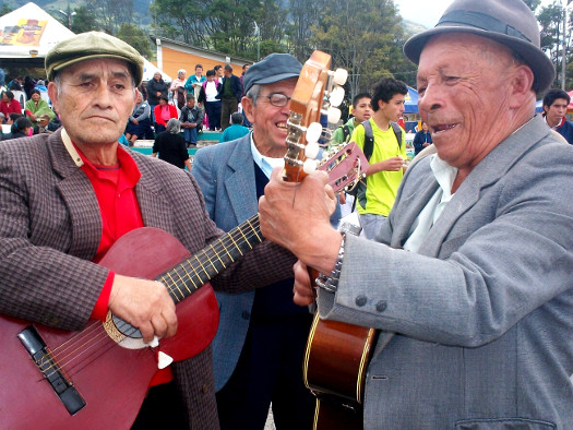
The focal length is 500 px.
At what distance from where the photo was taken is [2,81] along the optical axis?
17087 mm

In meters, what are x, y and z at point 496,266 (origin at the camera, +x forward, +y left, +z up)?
(1.28, -0.53, -0.13)

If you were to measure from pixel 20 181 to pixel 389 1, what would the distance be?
209 ft

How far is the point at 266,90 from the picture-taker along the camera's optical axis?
2.88 meters

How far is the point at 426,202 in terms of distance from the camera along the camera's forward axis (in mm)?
2060

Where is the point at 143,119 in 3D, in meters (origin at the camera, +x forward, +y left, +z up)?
(16.62, 4.75, 3.17)

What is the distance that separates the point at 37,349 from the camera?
6.19 feet

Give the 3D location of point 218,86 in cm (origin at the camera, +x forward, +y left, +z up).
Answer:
(1696, 229, 435)

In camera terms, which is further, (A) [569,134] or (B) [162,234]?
(A) [569,134]

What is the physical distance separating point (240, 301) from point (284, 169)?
1462 millimetres

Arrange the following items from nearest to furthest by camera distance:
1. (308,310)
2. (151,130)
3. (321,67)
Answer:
(321,67) < (308,310) < (151,130)

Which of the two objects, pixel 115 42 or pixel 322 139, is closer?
pixel 322 139

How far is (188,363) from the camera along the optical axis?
2235 mm

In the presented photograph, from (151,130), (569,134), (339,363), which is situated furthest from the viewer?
(151,130)

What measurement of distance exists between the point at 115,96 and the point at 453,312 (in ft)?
5.67

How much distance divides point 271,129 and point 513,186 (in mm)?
1605

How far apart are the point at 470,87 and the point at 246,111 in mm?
1742

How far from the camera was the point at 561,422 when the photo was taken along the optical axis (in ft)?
4.94

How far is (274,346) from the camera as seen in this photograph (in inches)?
107

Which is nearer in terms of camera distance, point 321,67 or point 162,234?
point 321,67

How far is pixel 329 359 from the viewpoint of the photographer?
1859mm

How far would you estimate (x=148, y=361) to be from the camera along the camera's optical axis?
6.80ft

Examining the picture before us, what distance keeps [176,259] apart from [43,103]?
1495 centimetres
